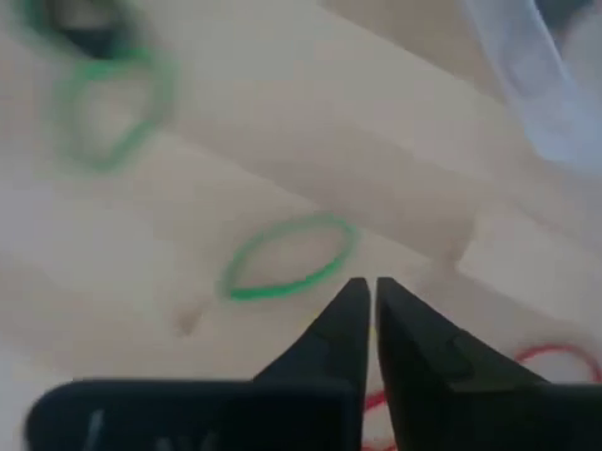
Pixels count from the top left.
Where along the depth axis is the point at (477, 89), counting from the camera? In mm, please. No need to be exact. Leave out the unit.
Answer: 205
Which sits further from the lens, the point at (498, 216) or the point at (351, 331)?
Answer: point at (498, 216)
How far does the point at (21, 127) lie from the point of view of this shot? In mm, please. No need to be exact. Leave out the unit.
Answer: 214
